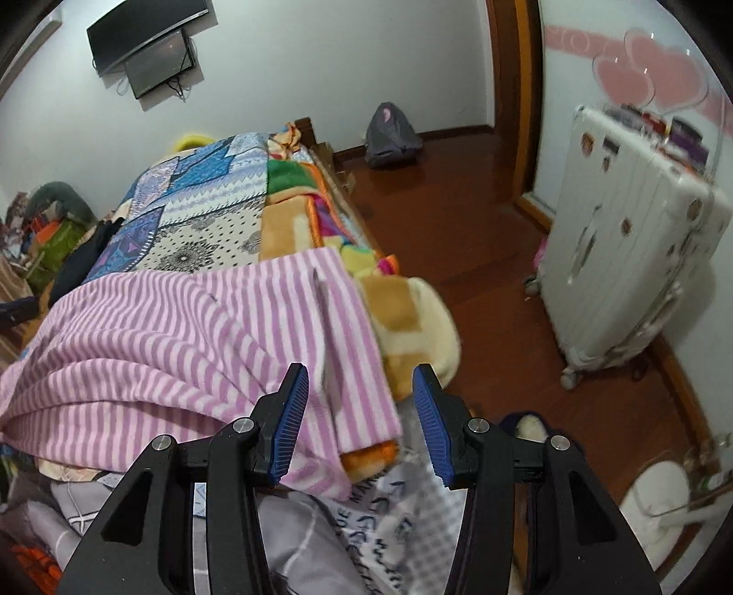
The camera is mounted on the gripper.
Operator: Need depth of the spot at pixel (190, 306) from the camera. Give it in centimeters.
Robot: 24
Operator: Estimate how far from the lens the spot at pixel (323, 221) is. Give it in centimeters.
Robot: 42
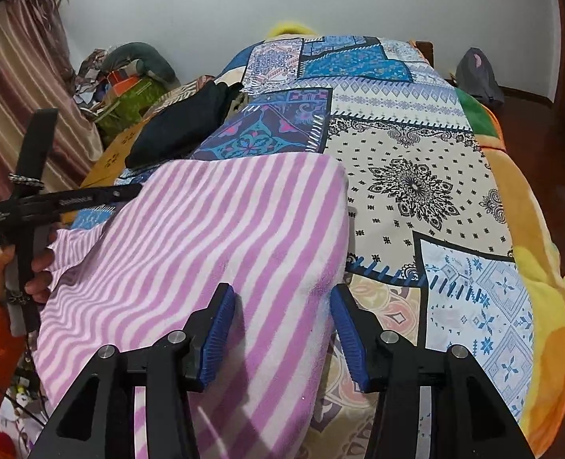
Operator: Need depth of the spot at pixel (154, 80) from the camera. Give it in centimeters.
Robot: 142
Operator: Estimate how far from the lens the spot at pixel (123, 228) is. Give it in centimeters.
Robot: 21
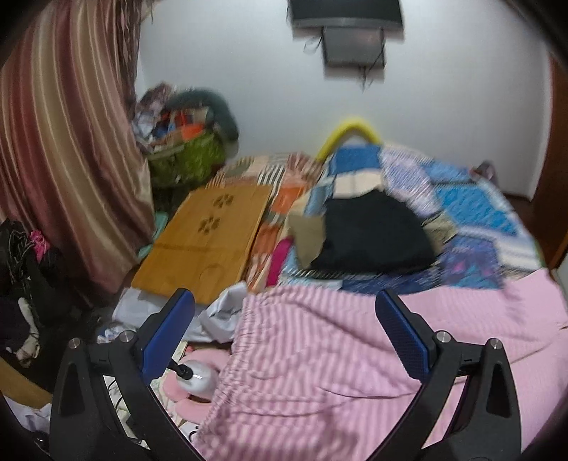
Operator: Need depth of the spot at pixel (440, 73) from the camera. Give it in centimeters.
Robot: 93
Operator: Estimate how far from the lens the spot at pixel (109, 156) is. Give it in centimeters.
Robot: 104
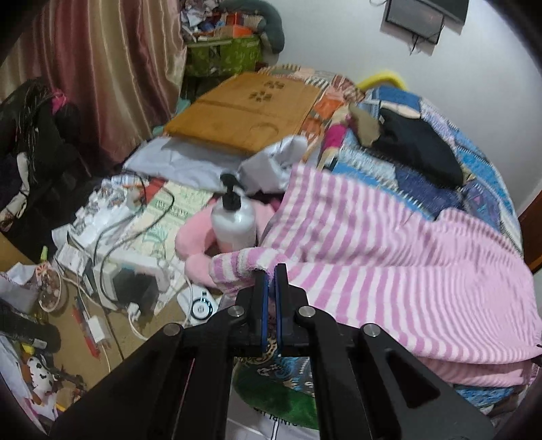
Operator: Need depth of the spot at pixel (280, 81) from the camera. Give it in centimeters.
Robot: 68
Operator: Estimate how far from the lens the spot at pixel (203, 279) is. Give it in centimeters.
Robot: 33
